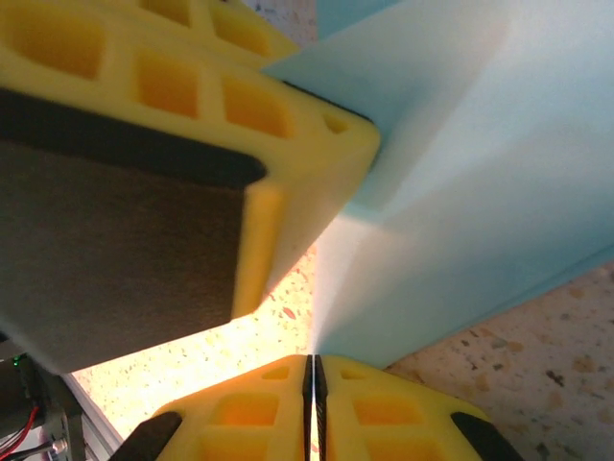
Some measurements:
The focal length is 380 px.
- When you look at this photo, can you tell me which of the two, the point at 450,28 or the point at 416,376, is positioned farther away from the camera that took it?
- the point at 416,376
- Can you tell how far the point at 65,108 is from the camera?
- 1.3 inches
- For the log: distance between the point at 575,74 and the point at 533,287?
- 1.3 inches
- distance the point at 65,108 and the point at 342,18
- 2.5 inches
